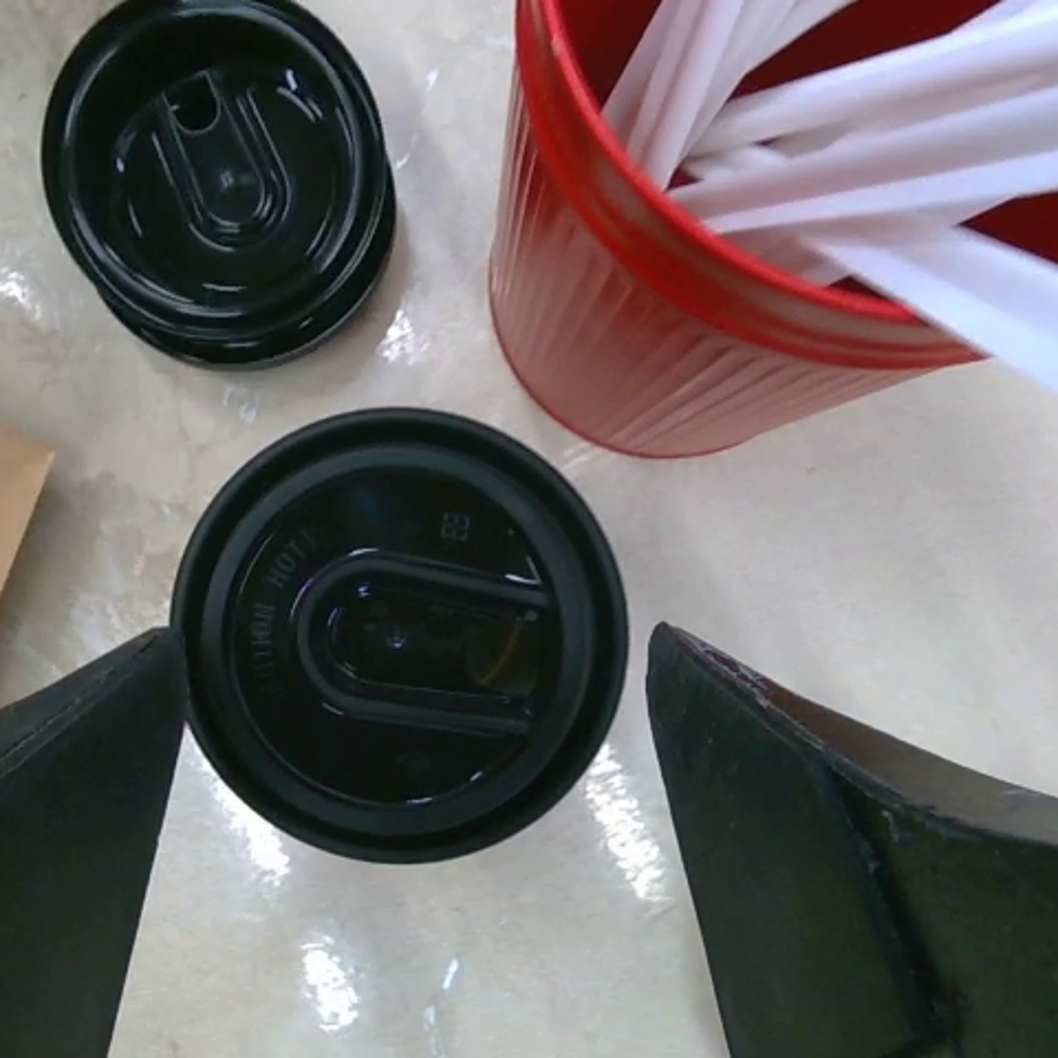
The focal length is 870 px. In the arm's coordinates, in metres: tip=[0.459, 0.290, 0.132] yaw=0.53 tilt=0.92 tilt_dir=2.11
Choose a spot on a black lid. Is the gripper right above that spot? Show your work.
Black lid: pixel (397, 611)
Where the gripper would land: (416, 642)
Gap right in the image ~ -0.003 m
Gap up in the image ~ 0.005 m
Image right, in the arm's axes = (cos(yaw), sin(yaw)) = (cos(0.53), sin(0.53)) = (0.863, 0.506)
Image up, in the arm's axes = (-sin(yaw), cos(yaw)) = (-0.506, 0.863)
Move = gap right * image right + gap up * image up = -0.003 * (0.863, 0.506) + 0.005 * (-0.506, 0.863) = (-0.005, 0.003) m
Goal = tip + move = (0.459, 0.290) + (-0.005, 0.003) = (0.454, 0.293) m
Distance to move = sqrt((-0.005)**2 + 0.003**2) = 0.006 m
Lined up (within 0.02 m)? 0.006 < 0.02, so yes
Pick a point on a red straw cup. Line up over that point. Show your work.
Red straw cup: pixel (657, 340)
Where the gripper would land: (416, 642)
Gap right in the image ~ 0.042 m
Gap up in the image ~ 0.053 m
Image right, in the arm's axes = (cos(yaw), sin(yaw)) = (cos(0.53), sin(0.53)) = (0.863, 0.506)
Image up, in the arm's axes = (-sin(yaw), cos(yaw)) = (-0.506, 0.863)
Move = gap right * image right + gap up * image up = 0.042 * (0.863, 0.506) + 0.053 * (-0.506, 0.863) = (0.009, 0.067) m
Goal = tip + move = (0.459, 0.290) + (0.009, 0.067) = (0.468, 0.357) m
Distance to move = sqrt(0.009**2 + 0.067**2) = 0.068 m
Lined up already (within 0.02 m)? 0.068 >= 0.02, so no
